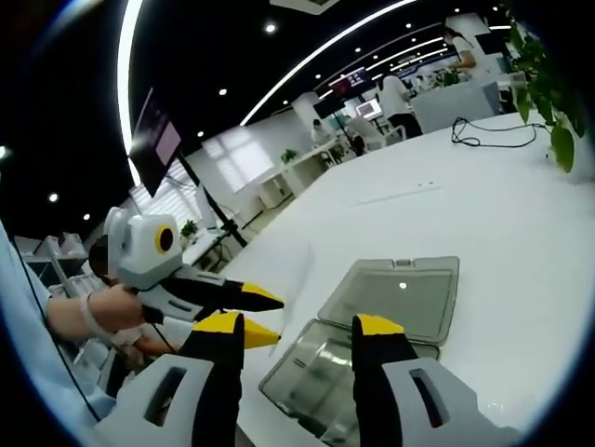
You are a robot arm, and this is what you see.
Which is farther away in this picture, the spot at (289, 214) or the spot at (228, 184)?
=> The farther one is the spot at (228, 184).
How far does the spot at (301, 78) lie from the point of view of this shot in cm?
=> It's 409 cm away.
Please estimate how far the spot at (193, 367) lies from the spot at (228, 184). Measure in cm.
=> approx 516 cm
